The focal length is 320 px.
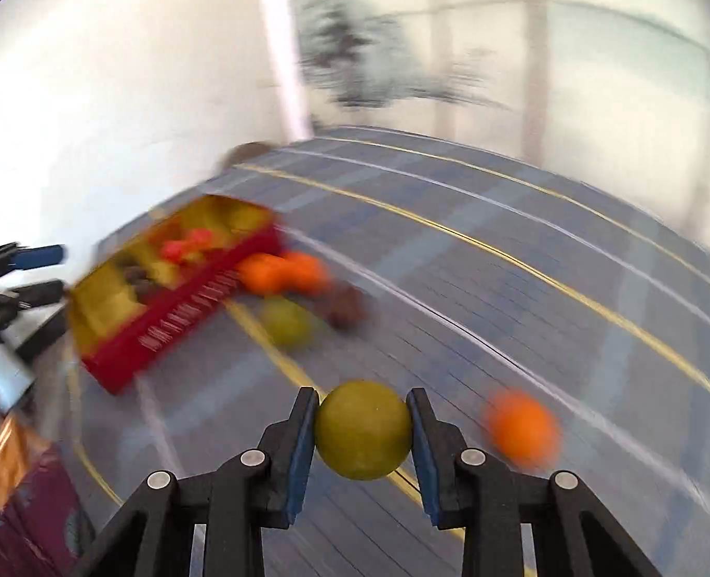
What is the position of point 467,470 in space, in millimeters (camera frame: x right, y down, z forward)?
(27, 43, 65)

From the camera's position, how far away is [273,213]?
0.299 meters

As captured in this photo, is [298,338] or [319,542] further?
[298,338]

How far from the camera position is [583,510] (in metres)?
0.044

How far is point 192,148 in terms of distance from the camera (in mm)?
1486

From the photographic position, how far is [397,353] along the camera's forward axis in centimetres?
21.8

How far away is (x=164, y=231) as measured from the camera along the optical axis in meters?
0.365

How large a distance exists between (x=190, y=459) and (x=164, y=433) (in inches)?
1.37

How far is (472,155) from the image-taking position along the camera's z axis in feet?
1.780

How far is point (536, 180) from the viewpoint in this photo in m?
0.441

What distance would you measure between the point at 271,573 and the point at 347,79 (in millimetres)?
1701

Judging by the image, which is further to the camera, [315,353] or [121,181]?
[121,181]

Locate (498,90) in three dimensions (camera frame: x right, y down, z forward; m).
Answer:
(0.434, -0.624, 0.776)

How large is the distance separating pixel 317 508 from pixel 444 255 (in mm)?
245

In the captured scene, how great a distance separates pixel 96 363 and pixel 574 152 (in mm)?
1012

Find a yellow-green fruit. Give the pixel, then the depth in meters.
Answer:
(363, 430), 0.091 meters

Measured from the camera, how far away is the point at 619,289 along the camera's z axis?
0.780 ft

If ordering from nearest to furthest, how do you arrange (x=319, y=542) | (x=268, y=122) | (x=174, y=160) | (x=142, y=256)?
(x=319, y=542) → (x=142, y=256) → (x=174, y=160) → (x=268, y=122)
